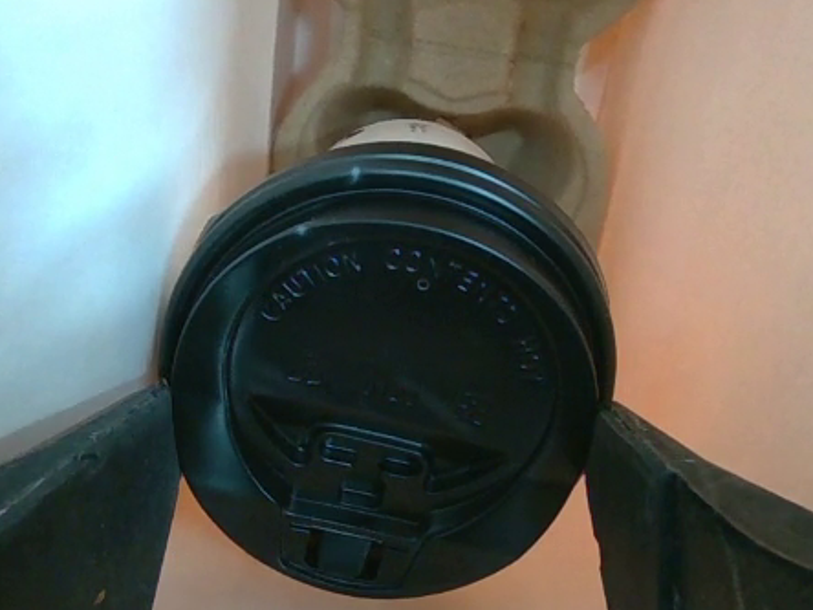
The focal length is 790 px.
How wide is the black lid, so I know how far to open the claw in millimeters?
72 mm
